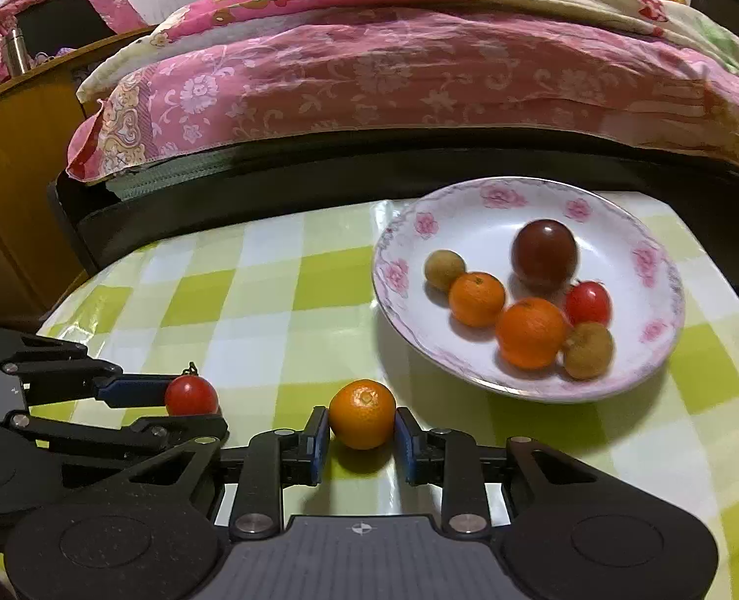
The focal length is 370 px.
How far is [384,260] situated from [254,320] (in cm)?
9.7

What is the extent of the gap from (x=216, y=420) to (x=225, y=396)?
3.4cm

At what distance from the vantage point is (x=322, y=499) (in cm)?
14.6

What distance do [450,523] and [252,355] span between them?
183mm

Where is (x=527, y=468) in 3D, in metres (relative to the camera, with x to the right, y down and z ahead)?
(0.036, 0.037, 0.070)

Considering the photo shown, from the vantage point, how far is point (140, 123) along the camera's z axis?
0.285 m

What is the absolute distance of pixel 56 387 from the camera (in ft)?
0.391

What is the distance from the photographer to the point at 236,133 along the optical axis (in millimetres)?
283

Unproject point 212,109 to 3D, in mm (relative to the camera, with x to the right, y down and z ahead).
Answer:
(-137, -171, 270)

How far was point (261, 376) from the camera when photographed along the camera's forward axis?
203 mm

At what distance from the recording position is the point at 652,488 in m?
0.112

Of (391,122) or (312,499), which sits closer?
(312,499)

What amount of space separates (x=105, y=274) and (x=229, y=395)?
0.246 m

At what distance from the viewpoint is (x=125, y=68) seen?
0.289 meters

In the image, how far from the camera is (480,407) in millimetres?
167

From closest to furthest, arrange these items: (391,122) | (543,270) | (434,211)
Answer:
(543,270), (434,211), (391,122)

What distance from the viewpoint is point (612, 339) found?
0.143 metres

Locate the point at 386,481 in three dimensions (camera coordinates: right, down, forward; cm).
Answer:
(0.8, 8.1, 14.8)

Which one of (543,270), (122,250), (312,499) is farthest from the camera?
(122,250)

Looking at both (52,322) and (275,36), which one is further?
(52,322)

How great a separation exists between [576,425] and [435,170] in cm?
21.9

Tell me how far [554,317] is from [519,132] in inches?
7.28
